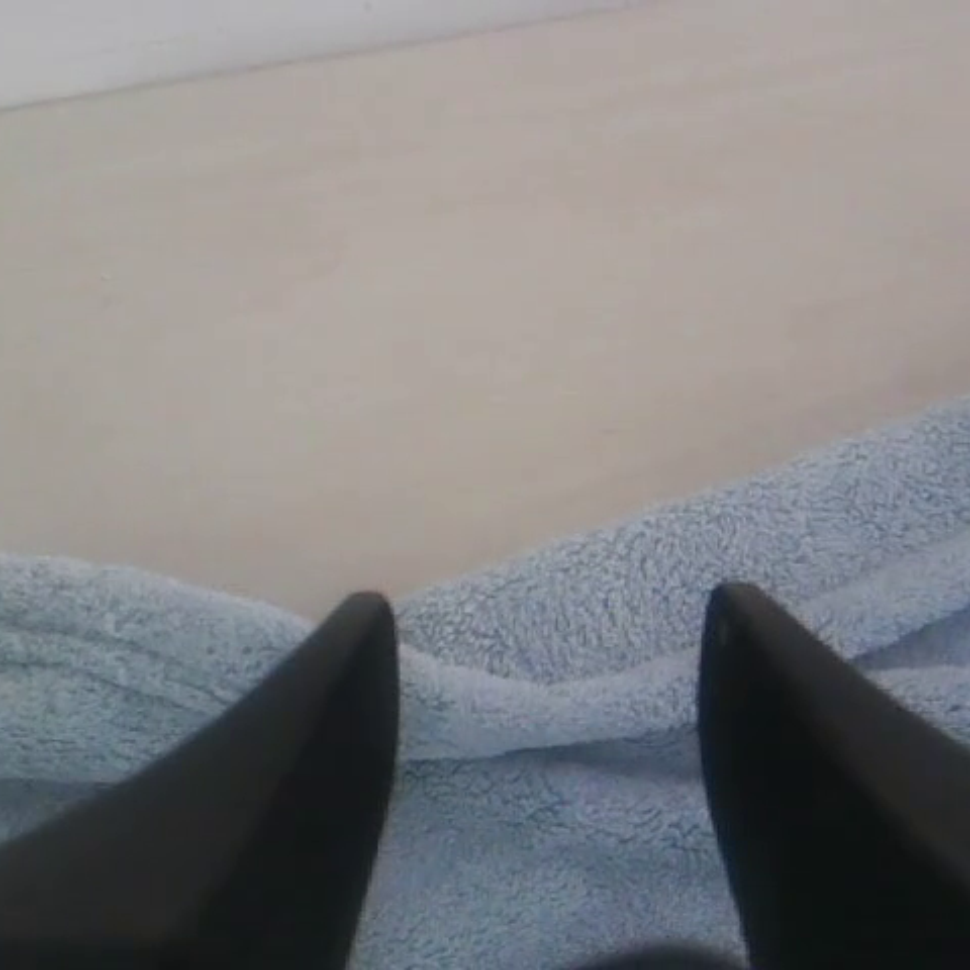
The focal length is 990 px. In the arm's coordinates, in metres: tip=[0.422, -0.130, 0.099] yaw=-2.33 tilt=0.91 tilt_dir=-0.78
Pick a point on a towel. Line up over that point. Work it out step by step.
Towel: at (574, 698)
Spot straight below the gripper: (544, 853)
Offset right in the picture ~ 0.006 m
Offset up in the picture ~ 0.030 m
Picture right, in the arm's axes = (cos(yaw), sin(yaw)) = (cos(-2.33), sin(-2.33)) = (-0.688, -0.725)
Picture up, in the arm's axes = (-sin(yaw), cos(yaw)) = (0.725, -0.688)
Move = offset right * picture right + offset up * picture up = 0.006 * (-0.688, -0.725) + 0.030 * (0.725, -0.688) = (0.018, -0.025) m
Target = tip + move = (0.422, -0.130) + (0.018, -0.025) = (0.440, -0.155) m
Length of the move = sqrt(0.018**2 + (-0.025)**2) = 0.031 m
Lined up to begin with (within 0.02 m)? 0.031 >= 0.02, so no
